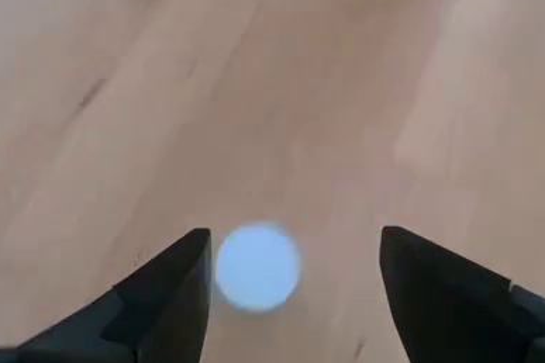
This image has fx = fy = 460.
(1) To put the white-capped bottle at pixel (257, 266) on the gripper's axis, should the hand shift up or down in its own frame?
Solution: Down
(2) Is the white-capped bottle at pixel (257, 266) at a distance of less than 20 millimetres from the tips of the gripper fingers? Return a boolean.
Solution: False
